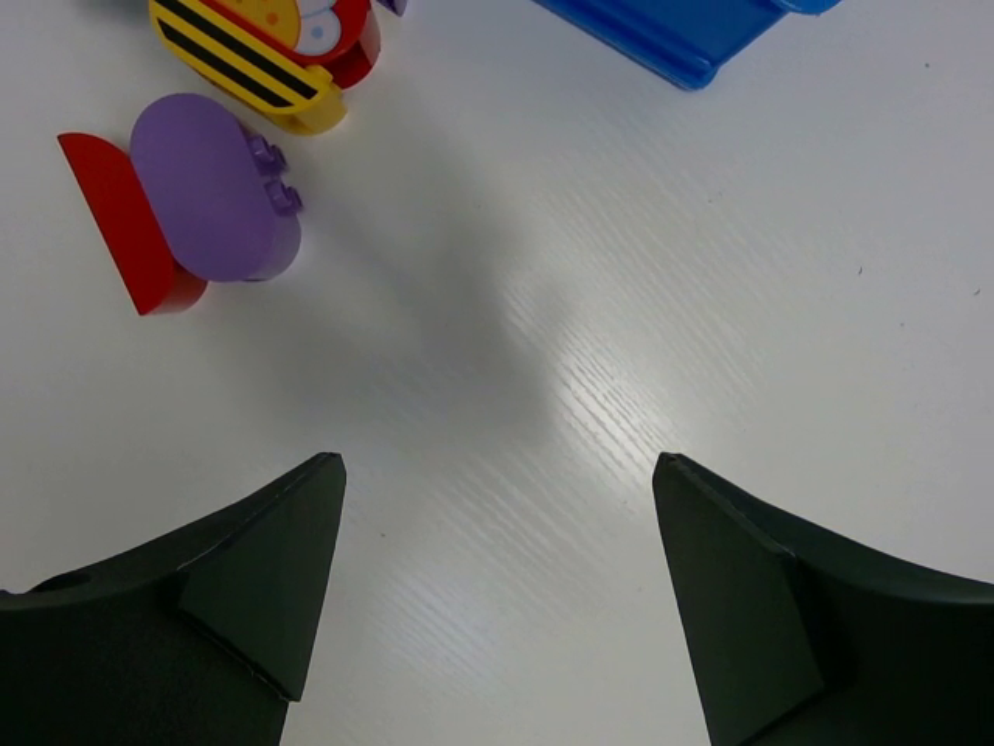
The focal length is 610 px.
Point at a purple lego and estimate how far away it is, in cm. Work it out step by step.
Position in the image: (225, 210)
Edges: (180, 94), (259, 278)
Span in pixels = √((259 − 180)² + (278 − 94)²) = 200 px
Actual span ≈ 6.4 cm
Depth = focal length × actual span ÷ span in pixels = 610 × 6.4 ÷ 200 = 19.5 cm
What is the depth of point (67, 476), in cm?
24.6
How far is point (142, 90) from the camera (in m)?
0.225
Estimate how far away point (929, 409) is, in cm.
26.6
